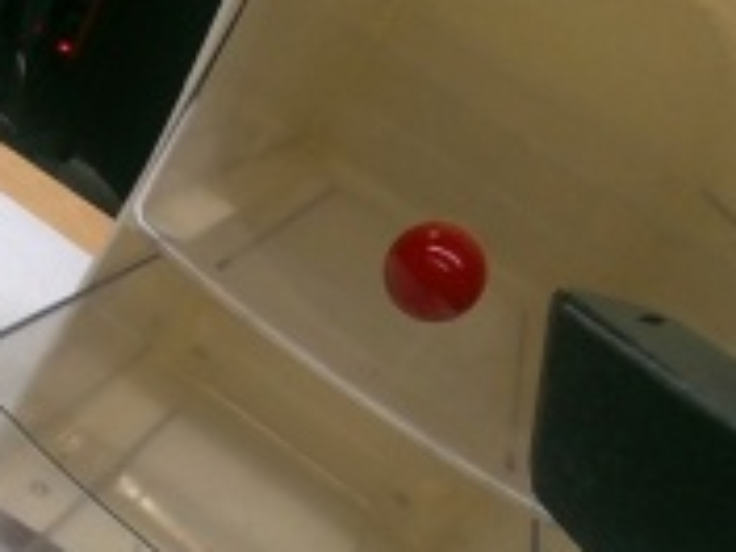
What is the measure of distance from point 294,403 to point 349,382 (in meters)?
0.16

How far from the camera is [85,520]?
0.734 feet

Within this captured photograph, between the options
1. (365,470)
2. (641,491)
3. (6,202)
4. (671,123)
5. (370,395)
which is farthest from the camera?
(6,202)

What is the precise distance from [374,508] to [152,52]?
74.06 inches

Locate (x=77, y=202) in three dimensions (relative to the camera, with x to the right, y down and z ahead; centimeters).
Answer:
(-16.1, -4.1, 48.8)

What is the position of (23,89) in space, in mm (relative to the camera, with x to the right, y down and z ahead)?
(-782, -429, 1973)

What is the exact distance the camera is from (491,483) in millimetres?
183

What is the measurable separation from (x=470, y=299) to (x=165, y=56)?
6.571ft

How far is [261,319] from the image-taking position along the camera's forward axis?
18.2cm

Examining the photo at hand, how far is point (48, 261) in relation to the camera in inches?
14.79

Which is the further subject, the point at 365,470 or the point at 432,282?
the point at 365,470

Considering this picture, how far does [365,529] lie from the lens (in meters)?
0.31

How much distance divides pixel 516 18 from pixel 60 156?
2.06m

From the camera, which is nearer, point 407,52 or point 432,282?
point 432,282

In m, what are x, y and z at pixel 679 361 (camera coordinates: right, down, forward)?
(0.027, 0.008, 0.090)

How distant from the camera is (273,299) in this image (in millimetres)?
191

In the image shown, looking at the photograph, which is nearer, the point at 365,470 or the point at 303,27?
the point at 303,27

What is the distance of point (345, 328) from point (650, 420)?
0.10m

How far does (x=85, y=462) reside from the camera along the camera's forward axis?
250 millimetres

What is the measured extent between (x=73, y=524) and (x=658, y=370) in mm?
176

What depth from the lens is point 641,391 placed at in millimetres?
90

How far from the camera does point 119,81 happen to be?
207.4 centimetres

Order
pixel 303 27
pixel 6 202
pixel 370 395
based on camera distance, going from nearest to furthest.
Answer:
pixel 370 395, pixel 303 27, pixel 6 202
